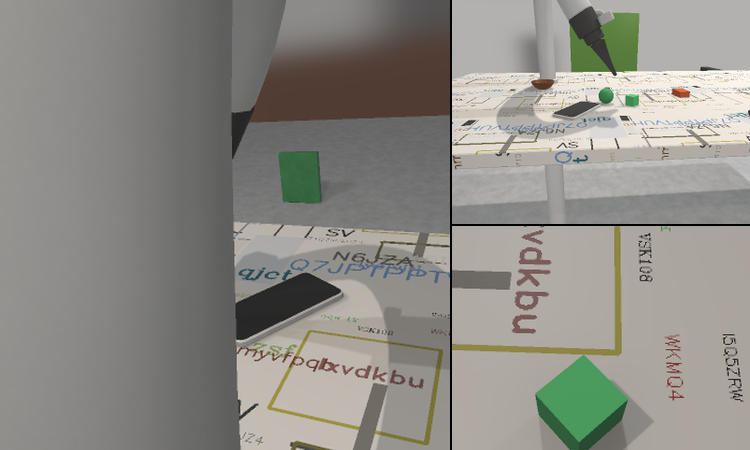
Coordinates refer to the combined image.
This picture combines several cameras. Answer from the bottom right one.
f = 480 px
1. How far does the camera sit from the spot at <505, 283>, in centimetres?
26.9cm
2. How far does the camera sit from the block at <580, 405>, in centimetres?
20.7cm
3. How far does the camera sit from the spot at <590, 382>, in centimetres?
21.3cm
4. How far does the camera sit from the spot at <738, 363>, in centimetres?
25.4cm
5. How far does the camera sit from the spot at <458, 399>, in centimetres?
23.5cm
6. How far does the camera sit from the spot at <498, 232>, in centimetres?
28.6cm
